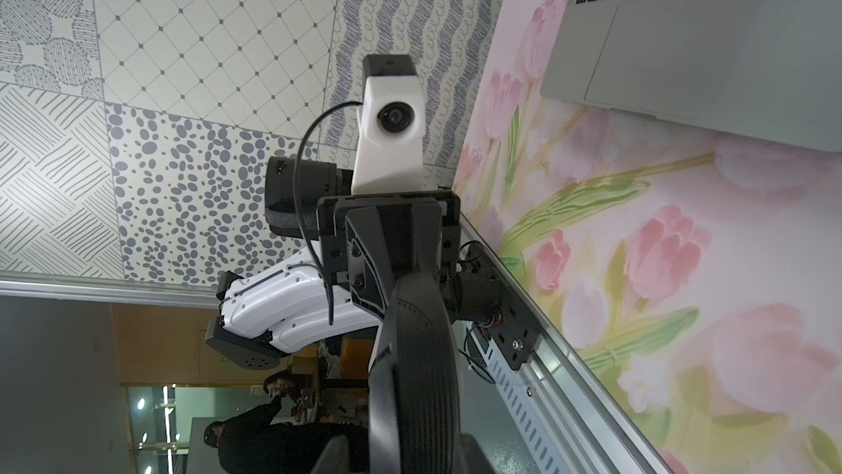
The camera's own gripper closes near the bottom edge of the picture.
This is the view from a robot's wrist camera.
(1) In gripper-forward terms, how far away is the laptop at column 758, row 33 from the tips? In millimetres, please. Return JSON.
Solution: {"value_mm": 216}
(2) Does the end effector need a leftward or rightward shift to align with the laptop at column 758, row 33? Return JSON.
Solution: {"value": "right"}
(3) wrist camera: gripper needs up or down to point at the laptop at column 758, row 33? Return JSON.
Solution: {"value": "up"}
